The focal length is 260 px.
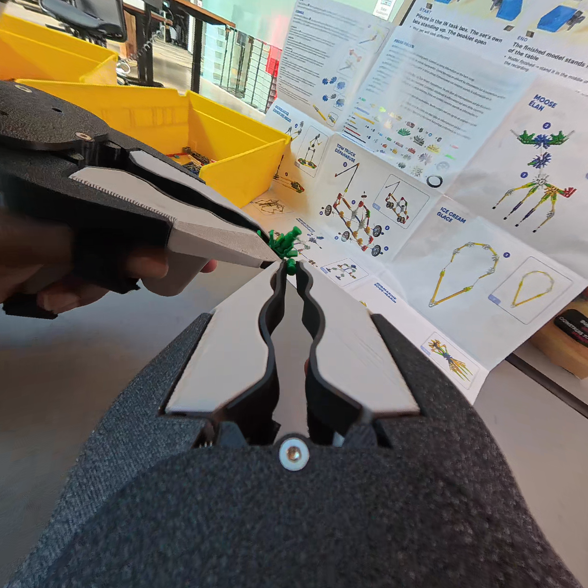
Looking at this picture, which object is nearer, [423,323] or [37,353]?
[37,353]

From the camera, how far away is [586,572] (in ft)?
0.644

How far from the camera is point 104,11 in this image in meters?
2.437

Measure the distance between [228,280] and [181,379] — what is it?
233 millimetres

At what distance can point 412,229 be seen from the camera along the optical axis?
0.368m

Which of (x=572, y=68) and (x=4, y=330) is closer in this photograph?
(x=4, y=330)

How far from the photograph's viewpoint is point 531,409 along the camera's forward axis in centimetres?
30.4

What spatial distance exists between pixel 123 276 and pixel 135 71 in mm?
4784

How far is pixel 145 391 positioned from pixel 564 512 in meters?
0.353

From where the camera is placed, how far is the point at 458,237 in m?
0.340

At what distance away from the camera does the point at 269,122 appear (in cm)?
49.3

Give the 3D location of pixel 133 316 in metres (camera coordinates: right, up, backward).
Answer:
(-0.141, -0.020, -0.226)

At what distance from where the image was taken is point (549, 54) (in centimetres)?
29.0

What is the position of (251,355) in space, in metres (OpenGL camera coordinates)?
(-0.013, -0.019, -0.079)

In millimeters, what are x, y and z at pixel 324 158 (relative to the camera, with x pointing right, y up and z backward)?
(50, 225, -421)

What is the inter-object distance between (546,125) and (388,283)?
0.800 ft

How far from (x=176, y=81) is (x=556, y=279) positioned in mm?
5296

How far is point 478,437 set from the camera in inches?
2.34

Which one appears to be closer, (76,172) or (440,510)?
(440,510)

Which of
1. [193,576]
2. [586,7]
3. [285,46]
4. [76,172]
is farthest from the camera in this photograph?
[285,46]

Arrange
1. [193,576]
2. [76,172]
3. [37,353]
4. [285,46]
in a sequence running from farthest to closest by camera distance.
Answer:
1. [285,46]
2. [37,353]
3. [76,172]
4. [193,576]

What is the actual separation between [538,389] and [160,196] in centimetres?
46.6

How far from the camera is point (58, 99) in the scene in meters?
0.134
